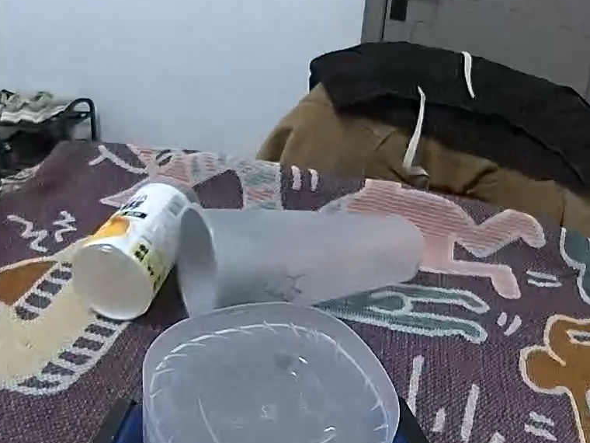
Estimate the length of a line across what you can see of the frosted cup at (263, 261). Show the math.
Actual size ≈ 19.1 cm
Endpoints: (177, 261), (419, 261)
Apparent size = 419 - 177 = 242 px
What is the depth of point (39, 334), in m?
0.317
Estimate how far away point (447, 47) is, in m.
1.394
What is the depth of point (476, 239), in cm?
44.9
